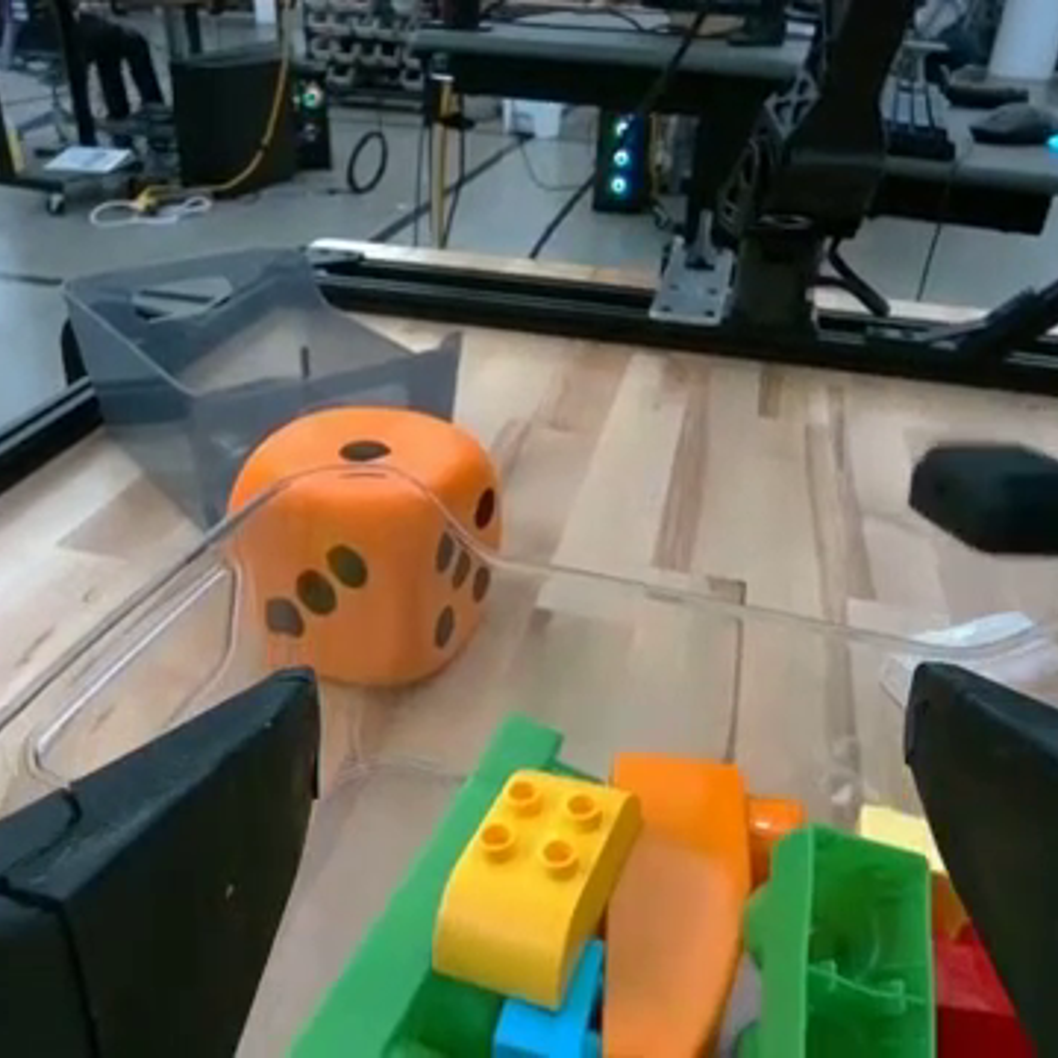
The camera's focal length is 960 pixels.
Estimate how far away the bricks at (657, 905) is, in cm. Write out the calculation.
Actual span ≈ 3.4 cm
Edge pixels: (610, 903), (745, 911)
Apparent span = √((745 - 610)² + (911 - 903)²) = 135 px
Depth = focal length · actual span / apparent span = 960 · 3.4 / 135 = 24.2 cm
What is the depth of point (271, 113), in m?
4.148
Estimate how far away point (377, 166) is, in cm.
455.5
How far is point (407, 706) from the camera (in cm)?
34.9
